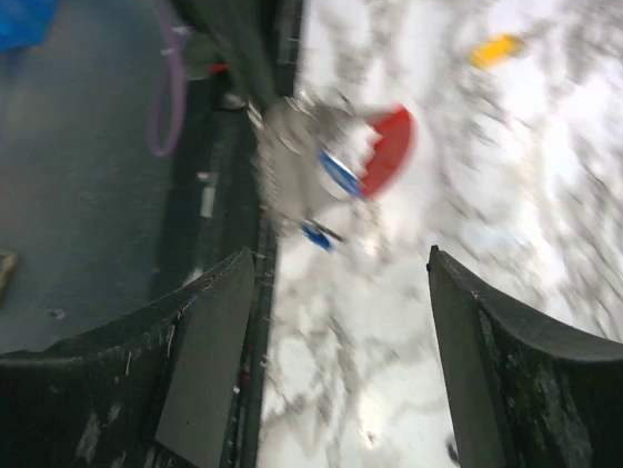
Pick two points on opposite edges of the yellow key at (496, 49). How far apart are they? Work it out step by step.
Physical size ≈ 5.3 cm
Edges: (471, 62), (519, 38)
Size in pixels = √((519 − 471)² + (62 − 38)²) = 54 px
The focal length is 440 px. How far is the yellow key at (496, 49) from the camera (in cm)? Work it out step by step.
Distance from the camera = focal length × physical size / size in pixels = 440 × 5.3 / 54 = 43.2 cm
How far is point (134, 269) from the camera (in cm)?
49.8
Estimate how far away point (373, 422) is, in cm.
38.0
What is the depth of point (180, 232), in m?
0.49
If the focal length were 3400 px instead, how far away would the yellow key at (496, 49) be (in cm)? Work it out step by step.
Distance from the camera = focal length × physical size / size in pixels = 3400 × 5.3 / 54 = 333.7 cm
